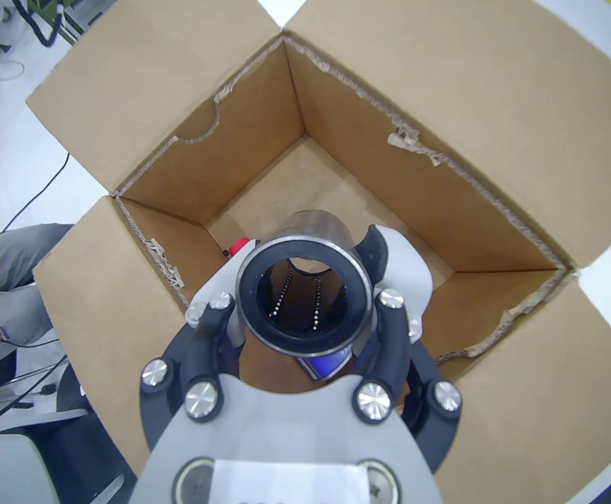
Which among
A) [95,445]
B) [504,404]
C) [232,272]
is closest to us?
[232,272]

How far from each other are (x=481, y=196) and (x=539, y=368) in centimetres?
12.3

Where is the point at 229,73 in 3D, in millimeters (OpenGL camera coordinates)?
(-66, 161, -205)

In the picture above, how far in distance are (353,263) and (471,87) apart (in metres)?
0.17

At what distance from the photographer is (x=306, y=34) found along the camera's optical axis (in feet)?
0.63

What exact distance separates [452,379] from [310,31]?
11.82 inches

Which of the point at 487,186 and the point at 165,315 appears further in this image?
the point at 165,315

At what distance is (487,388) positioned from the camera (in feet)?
0.46

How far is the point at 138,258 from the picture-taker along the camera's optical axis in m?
0.20

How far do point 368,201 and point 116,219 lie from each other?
0.965 ft

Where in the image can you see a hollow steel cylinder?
(312, 224)

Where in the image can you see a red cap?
(238, 246)

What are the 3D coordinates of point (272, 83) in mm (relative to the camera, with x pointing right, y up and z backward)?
(-29, 174, -237)

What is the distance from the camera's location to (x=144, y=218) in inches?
9.05

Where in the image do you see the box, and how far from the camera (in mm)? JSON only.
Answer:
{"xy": [382, 167], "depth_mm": 246}

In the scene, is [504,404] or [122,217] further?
[122,217]

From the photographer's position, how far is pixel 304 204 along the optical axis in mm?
336

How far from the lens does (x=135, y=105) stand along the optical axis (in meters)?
0.20

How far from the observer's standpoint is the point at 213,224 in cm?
35.9

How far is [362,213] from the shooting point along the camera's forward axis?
320mm
